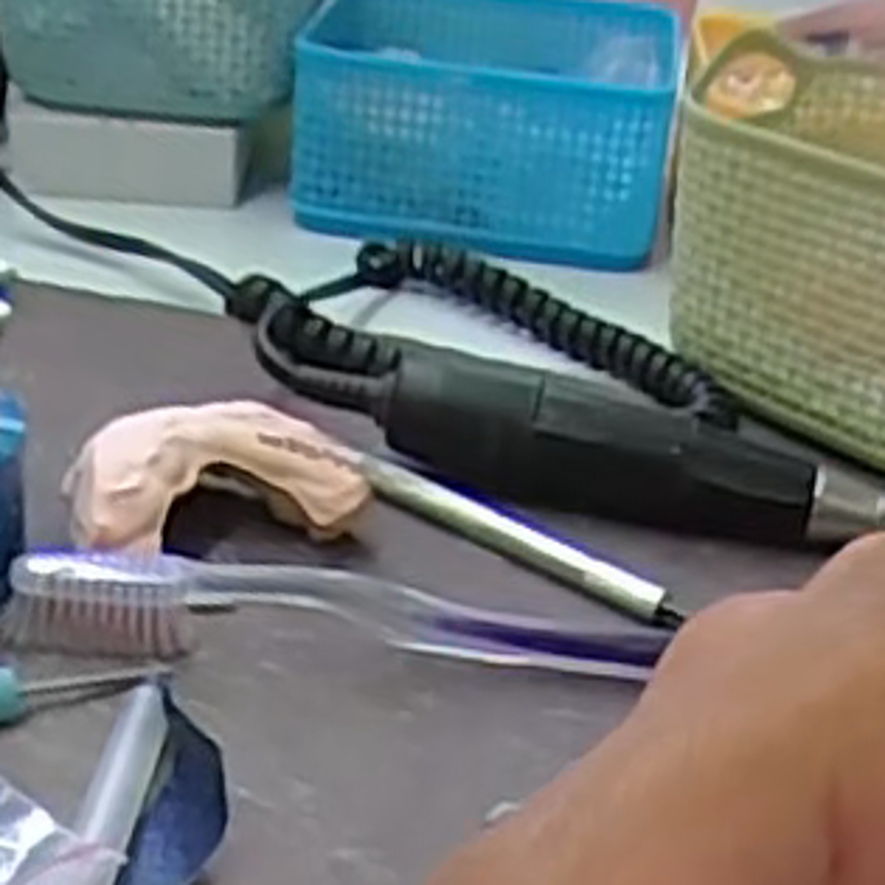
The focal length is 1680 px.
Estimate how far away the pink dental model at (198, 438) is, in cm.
37.9
